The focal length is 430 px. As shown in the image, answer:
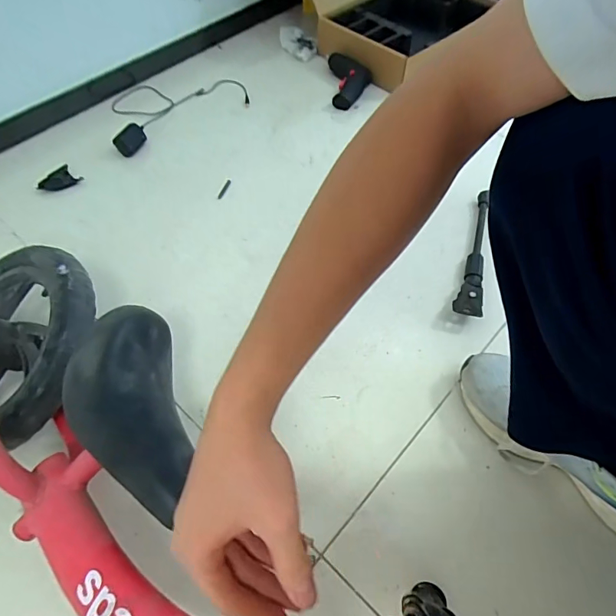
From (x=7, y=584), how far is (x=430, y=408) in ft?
1.706

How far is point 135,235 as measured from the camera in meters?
0.725

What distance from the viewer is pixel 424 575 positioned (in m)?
0.473

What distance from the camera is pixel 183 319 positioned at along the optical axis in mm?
646

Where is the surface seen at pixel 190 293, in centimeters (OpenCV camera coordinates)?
(-18.1, -2.2, 67.0)

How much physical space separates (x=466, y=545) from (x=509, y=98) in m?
0.469

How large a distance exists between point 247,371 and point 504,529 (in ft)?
1.372

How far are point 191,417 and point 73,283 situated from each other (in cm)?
21.9

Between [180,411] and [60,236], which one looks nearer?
[180,411]

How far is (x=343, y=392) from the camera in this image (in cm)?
58.6

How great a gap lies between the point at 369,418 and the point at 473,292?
0.246 metres

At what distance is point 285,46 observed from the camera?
1026 millimetres

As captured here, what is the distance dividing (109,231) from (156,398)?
0.420 meters

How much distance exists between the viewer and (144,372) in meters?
0.428

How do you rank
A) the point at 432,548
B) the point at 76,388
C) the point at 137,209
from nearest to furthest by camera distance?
the point at 76,388 → the point at 432,548 → the point at 137,209

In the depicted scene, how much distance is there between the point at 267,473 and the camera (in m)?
0.246

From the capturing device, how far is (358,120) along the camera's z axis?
91.9 centimetres

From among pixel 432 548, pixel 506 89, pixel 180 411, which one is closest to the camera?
pixel 506 89

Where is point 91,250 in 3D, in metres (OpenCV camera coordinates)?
(-0.352, -0.093, 0.706)

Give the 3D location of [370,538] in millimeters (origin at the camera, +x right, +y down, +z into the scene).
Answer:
(71, 261, 492)

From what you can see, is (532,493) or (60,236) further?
(60,236)

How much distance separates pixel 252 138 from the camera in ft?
2.808

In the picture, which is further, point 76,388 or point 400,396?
point 400,396
